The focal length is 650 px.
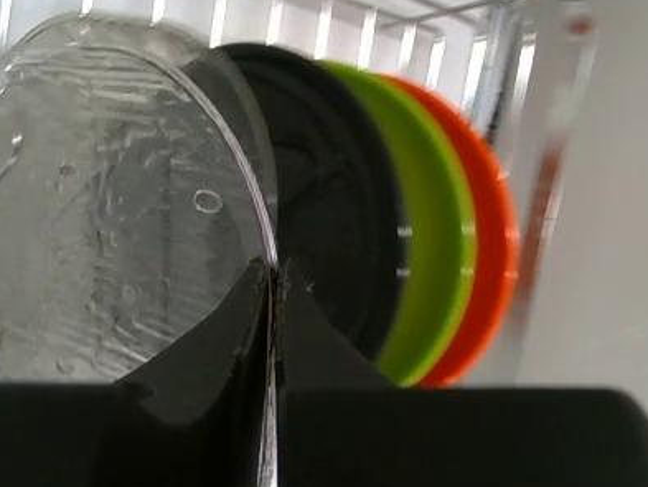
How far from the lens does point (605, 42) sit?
1.540 feet

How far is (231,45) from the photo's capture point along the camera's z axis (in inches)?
9.69

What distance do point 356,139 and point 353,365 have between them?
0.479 ft

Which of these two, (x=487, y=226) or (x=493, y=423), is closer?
(x=493, y=423)

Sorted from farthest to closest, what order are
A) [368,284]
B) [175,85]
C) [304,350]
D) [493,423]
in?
[368,284] → [175,85] → [304,350] → [493,423]

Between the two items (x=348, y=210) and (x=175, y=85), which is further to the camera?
(x=348, y=210)

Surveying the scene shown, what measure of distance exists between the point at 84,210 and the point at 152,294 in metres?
0.032

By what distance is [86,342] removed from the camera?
0.196 meters

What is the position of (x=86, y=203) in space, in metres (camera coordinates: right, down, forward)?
(-0.069, -0.012, 0.186)

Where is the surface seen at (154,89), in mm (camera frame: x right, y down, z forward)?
(-44, -40, 165)

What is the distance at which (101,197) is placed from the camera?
0.599 ft

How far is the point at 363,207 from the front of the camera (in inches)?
8.94

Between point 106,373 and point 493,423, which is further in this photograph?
point 106,373

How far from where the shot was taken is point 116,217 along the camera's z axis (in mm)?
182

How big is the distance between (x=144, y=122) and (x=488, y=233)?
14.6 centimetres

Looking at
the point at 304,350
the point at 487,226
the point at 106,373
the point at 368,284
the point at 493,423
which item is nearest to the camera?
the point at 493,423

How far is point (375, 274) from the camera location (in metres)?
0.225

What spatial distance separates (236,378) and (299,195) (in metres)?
0.162

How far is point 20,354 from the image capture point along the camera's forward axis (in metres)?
0.206

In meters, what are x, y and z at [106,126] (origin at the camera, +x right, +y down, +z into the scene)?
(-0.060, -0.032, 0.175)

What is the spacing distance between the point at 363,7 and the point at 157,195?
229 mm

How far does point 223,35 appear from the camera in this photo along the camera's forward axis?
31.3 centimetres

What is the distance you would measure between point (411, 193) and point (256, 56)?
79 mm
